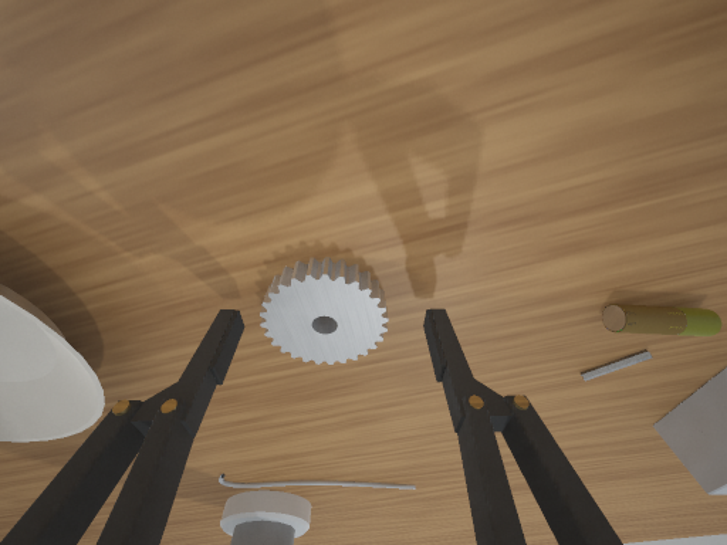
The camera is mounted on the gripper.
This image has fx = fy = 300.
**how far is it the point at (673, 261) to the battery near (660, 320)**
2.8 centimetres

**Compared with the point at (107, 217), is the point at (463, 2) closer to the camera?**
Yep

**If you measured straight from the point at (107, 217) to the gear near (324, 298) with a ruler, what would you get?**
9.3 centimetres

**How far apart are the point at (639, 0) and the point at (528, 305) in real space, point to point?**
11.7 centimetres

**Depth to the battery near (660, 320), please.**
14.3 centimetres

